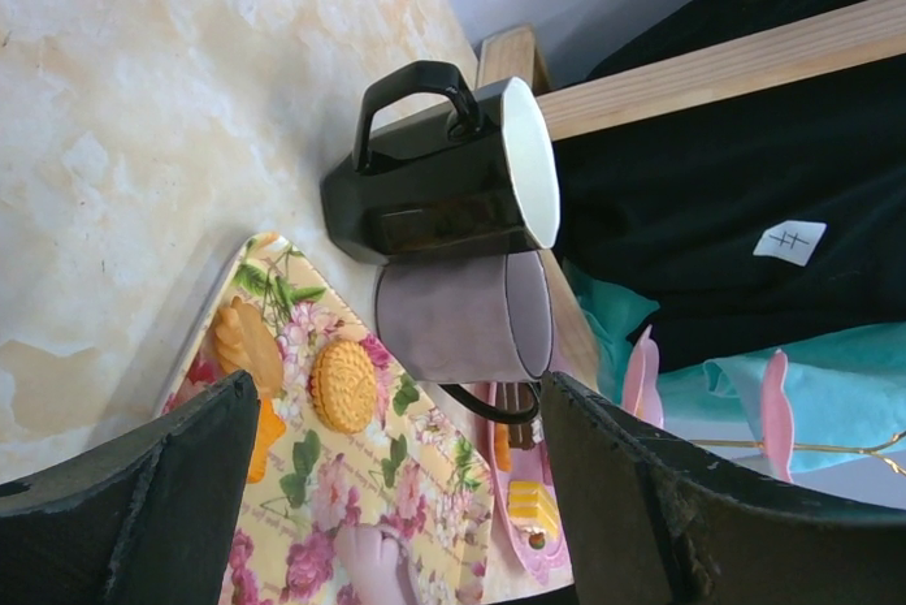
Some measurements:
Seen from the camera, does reaching the black mug seen at (x=440, y=191) from its right put the hand between the orange snack seen at (x=272, y=426) and the black mug seen at (x=440, y=191)? No.
Moving the orange snack seen at (x=272, y=426) the least distance sideways to touch a side border, which border, right or left, would it touch? Left.
